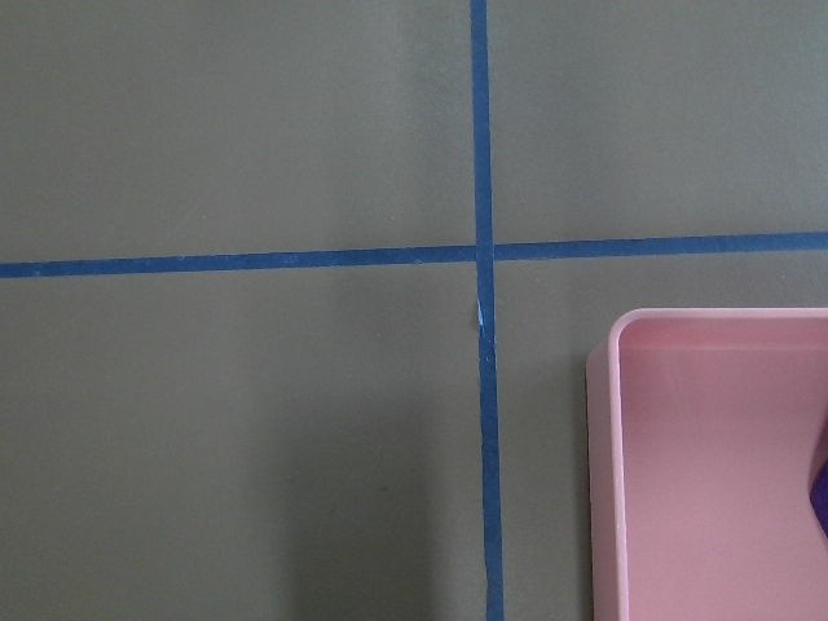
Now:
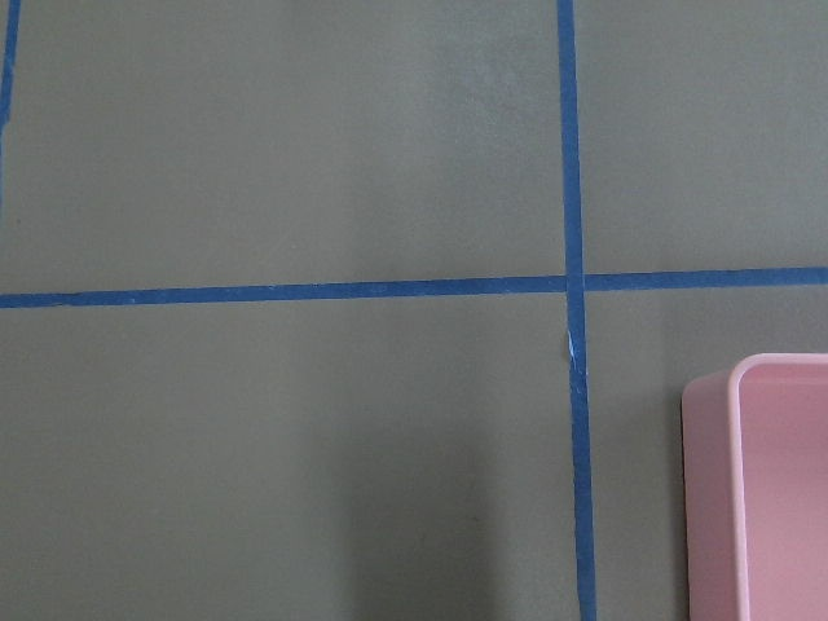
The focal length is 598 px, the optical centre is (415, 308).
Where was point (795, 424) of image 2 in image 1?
[694, 390]
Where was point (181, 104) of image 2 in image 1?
[90, 72]
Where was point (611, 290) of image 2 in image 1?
[519, 260]
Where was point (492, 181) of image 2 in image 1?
[404, 152]
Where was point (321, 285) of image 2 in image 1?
[231, 256]
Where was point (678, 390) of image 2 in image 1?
[582, 357]
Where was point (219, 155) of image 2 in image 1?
[128, 124]
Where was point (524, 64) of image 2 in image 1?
[436, 34]
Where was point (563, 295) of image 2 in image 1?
[473, 264]
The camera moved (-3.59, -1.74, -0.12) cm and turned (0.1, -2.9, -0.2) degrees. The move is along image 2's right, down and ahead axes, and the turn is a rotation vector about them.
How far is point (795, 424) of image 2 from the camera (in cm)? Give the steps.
Match in image 1: (694, 390)
Lens distortion: small
With the camera's turn undone = (694, 390) rotated by (-0.1, 2.9, 0.2) degrees = (732, 394)
Disparity in x = 732 - 795 = -63 px
Pixels from centre = 732 - 415 = 317 px
Depth = (focal length × move right - pixels from centre × move ahead) / disparity = (598 × (-3.59) - 317 × (-0.12)) / (-63) = (-2146.82 - (-38.04)) / (-63) = -2108.78 / (-63) = 33.5 cm
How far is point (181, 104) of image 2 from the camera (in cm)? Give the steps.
Match in image 1: (90, 72)
Lens distortion: small
With the camera's turn undone = (90, 72) rotated by (-0.1, 2.9, 0.2) degrees = (129, 78)
Disparity in x = 129 - 181 = -52 px
Pixels from centre = 129 - 415 = -286 px
Depth = (focal length × move right - pixels from centre × move ahead) / disparity = (598 × (-3.59) - (-286) × (-0.12)) / (-52) = (-2146.82 - 34.32) / (-52) = -2181.14 / (-52) = 41.9 cm
